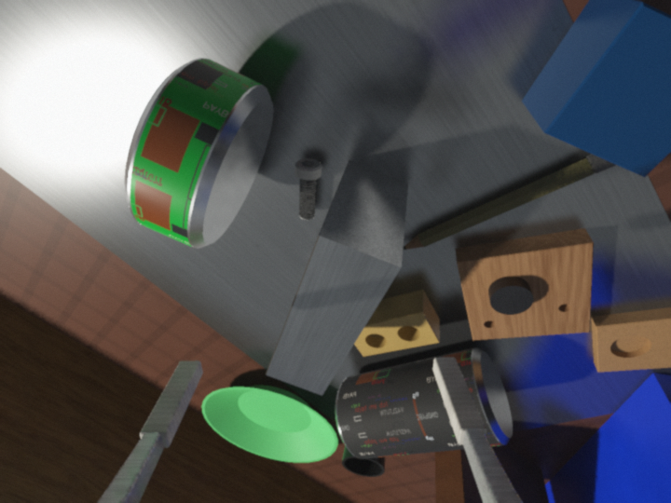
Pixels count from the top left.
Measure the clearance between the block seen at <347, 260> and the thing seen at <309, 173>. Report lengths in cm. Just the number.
0.7
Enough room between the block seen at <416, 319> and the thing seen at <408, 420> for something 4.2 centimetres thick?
Nope
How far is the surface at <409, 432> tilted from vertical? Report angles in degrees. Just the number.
64
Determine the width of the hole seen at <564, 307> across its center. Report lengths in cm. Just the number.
0.7
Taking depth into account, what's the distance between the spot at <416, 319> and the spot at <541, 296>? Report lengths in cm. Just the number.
7.8
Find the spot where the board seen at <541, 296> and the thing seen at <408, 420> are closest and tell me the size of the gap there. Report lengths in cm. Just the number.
0.9
